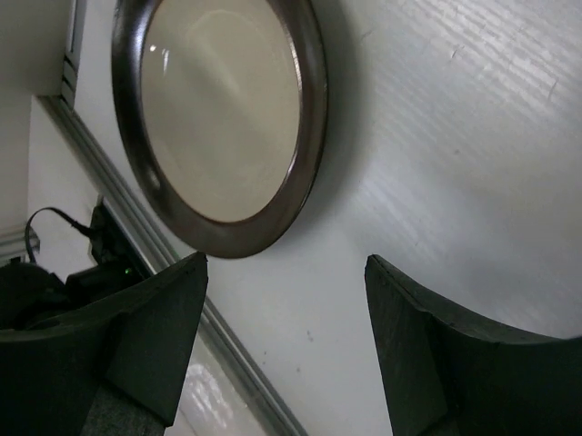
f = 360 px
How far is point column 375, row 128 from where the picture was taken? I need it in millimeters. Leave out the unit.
202

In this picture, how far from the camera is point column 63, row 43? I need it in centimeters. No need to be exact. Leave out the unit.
46

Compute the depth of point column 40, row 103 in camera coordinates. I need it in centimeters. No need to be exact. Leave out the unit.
49

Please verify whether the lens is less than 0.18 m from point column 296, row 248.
No

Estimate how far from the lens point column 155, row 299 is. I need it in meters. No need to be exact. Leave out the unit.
0.10

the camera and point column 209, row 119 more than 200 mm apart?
Yes

